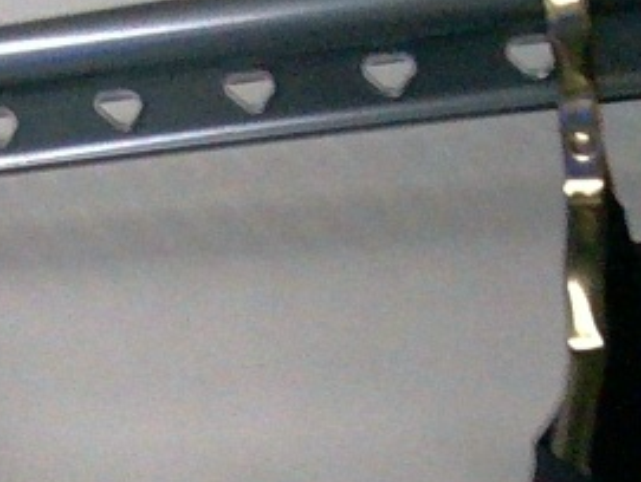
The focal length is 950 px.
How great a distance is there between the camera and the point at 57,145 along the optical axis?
1.243ft

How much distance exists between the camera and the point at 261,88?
0.367 metres

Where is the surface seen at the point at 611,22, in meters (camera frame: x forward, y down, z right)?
(0.344, -0.074, 0.100)

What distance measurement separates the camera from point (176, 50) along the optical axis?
34.9 cm

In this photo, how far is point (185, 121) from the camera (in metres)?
0.372

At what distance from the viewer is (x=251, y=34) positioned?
1.130 feet

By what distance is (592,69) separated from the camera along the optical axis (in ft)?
1.120

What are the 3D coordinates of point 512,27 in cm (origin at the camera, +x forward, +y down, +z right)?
(35.0, -7.4, 6.7)

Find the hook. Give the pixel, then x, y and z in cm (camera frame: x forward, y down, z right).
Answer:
[578, 102], at (33.3, -4.6, 8.7)

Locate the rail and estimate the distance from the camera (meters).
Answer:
(98, 88), 0.368 meters

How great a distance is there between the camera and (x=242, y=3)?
0.341 m

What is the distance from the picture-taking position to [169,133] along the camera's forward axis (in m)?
0.374
